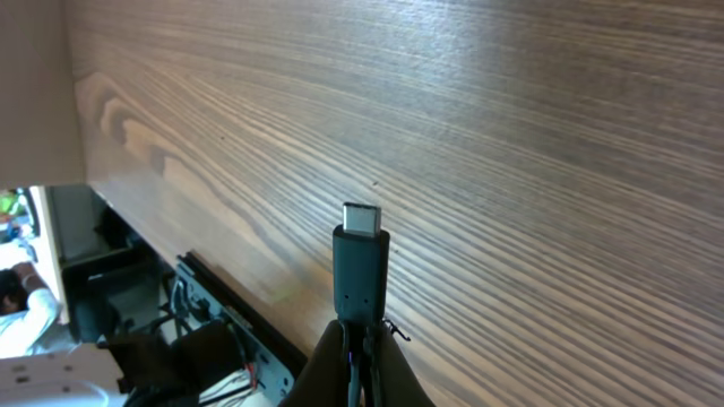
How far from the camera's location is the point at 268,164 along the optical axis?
0.346m

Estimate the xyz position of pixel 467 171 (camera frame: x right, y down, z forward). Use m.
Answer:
(0.067, -0.019, 0.225)

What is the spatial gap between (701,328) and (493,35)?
176 millimetres

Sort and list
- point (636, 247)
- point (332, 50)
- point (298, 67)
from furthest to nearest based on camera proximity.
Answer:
1. point (298, 67)
2. point (332, 50)
3. point (636, 247)

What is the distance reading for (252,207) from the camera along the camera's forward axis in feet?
1.240

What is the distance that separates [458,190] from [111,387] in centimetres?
31.2

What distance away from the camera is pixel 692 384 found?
7.01 inches

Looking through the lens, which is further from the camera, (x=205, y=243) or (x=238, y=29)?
(x=205, y=243)

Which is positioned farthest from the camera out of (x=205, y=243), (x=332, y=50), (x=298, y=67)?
(x=205, y=243)

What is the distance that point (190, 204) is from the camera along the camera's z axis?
0.464m

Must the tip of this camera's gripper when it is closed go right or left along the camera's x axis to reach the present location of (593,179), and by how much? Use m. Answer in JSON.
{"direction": "right", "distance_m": 0.119}

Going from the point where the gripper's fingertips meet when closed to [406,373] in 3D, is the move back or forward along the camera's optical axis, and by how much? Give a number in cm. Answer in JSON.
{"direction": "back", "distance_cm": 2.9}

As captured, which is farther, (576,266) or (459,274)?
(459,274)

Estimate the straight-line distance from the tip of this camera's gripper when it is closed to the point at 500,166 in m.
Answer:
0.154

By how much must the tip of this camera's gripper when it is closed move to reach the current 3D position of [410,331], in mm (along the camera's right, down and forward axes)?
(40, 65, 188)

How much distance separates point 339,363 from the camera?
0.069m

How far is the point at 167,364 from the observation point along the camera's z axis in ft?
1.157

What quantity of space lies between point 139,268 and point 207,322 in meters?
2.241

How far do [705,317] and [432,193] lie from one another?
14.7cm

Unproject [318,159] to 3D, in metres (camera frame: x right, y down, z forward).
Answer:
(-0.033, -0.035, 0.303)

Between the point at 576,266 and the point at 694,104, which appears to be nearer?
the point at 694,104

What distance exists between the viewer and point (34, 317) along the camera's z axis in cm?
182.3

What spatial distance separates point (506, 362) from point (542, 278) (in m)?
0.066

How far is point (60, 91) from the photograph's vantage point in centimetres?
63.5

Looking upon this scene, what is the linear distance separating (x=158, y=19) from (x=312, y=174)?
0.925 ft

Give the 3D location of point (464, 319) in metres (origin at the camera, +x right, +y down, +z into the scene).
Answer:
(0.072, 0.080, 0.251)

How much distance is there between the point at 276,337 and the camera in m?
0.397
